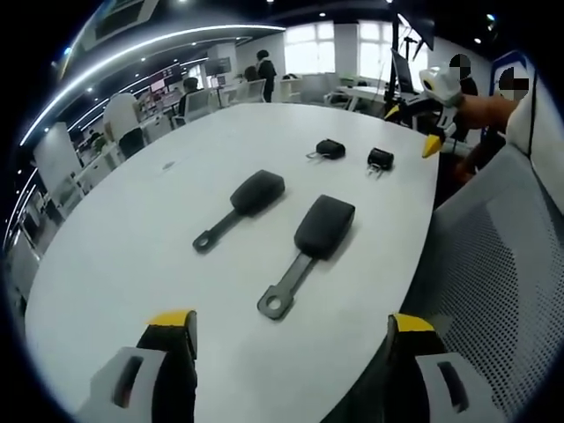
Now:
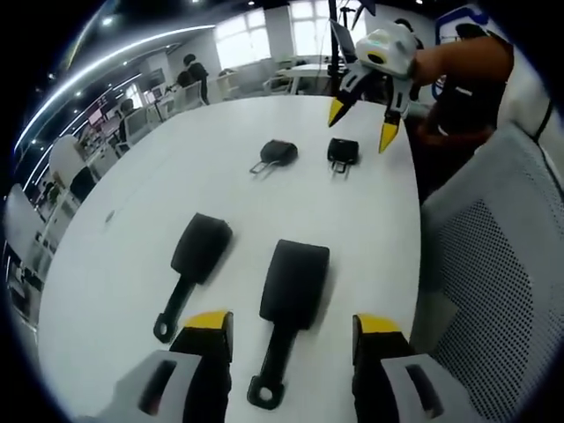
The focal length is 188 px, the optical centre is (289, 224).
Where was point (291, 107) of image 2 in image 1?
[347, 121]
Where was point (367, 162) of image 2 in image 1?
[398, 171]
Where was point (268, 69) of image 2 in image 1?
[330, 82]
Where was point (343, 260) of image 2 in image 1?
[364, 224]
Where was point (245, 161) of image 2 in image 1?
[301, 150]
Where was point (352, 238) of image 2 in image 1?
[373, 214]
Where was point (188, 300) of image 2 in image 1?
[233, 227]
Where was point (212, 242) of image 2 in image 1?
[268, 191]
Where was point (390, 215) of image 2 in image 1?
[407, 208]
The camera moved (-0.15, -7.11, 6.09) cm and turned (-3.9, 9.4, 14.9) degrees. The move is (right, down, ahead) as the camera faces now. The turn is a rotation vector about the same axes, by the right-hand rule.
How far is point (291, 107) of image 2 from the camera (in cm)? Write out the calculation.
Match in image 1: (347, 121)
Lens distortion: too large to triangulate
Depth: about 47.0 cm
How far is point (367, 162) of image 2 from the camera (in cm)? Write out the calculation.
Match in image 1: (398, 171)
Lens distortion: too large to triangulate
Depth: about 27.8 cm
